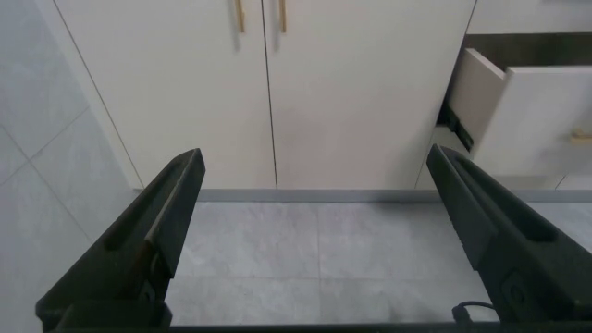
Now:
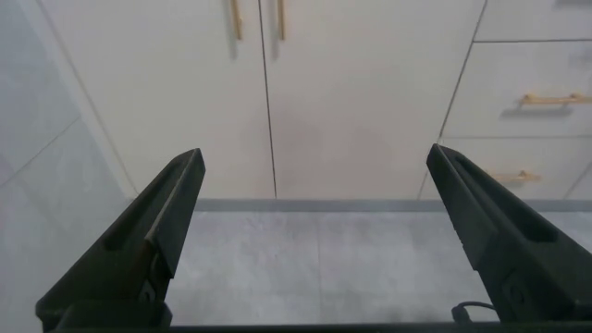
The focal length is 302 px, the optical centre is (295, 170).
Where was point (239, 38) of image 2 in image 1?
[241, 31]
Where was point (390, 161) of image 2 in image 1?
[388, 152]
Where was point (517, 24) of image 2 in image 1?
[509, 18]
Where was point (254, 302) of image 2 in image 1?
[256, 288]
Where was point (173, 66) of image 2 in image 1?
[178, 58]
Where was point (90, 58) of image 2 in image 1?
[98, 51]
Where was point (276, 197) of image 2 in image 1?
[277, 187]
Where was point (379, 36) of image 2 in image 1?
[377, 29]
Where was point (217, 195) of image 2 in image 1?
[220, 185]
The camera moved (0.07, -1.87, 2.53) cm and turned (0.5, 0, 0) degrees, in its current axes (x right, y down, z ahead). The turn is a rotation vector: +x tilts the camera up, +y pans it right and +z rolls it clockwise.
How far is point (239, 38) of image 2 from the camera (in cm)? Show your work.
In image 1: (241, 31)
Lens distortion: small
Corrected for the turn = (241, 31) rotated by (-0.5, 0, 0) degrees = (241, 34)
Disparity in y = 34 - 38 = -4 px, too small to triangulate
Depth ≈ 56.9 cm
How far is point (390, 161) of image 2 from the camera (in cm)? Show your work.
In image 1: (388, 152)
Lens distortion: small
Corrected for the turn = (388, 152) rotated by (-0.5, 0, 0) degrees = (388, 155)
Disparity in y = 155 - 161 = -6 px, too small to triangulate
Depth ≈ 78.6 cm
